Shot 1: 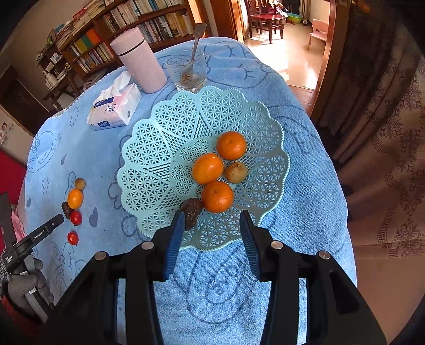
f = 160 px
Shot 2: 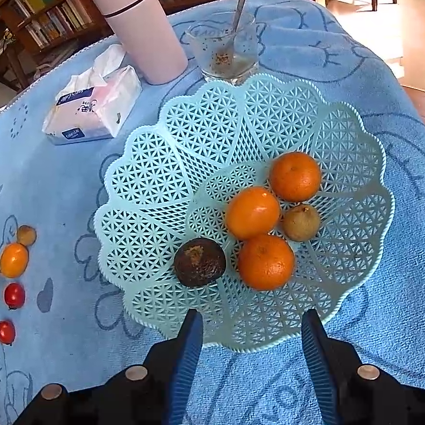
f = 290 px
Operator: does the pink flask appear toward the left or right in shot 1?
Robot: left
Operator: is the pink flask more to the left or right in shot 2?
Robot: left
